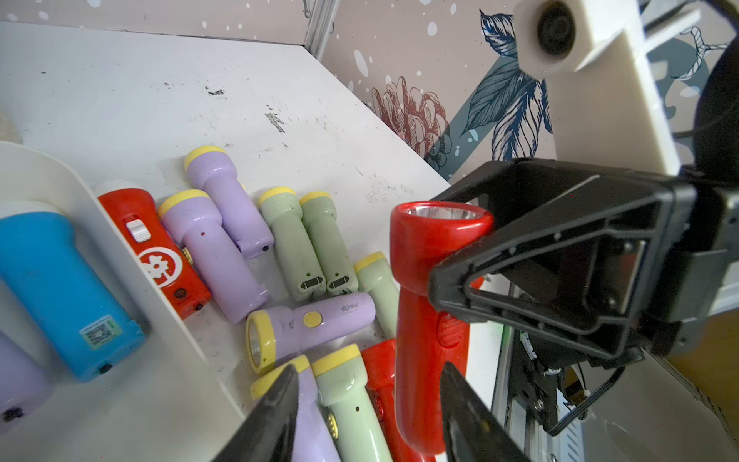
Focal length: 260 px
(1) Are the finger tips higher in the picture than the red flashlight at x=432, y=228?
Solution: No.
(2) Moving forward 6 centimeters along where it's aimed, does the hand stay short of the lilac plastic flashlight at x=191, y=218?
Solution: Yes
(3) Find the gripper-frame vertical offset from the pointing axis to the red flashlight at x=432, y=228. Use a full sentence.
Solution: Looking through the wrist camera, the vertical separation between the gripper's forward line and the red flashlight at x=432, y=228 is 4.1 centimeters up.
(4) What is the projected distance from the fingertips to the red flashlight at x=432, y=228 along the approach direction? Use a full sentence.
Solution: The red flashlight at x=432, y=228 lies ahead of the gripper tips, along the gripper axis, by 2.9 centimeters.
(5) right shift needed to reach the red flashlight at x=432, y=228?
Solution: Yes
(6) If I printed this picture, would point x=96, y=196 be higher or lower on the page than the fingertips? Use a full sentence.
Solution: In the picture, point x=96, y=196 appears higher than the fingertips.
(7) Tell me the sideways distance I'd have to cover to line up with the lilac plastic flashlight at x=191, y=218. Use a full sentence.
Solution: Measured left/right from the fingertips, the lilac plastic flashlight at x=191, y=218 sits 15.5 centimeters to the left.
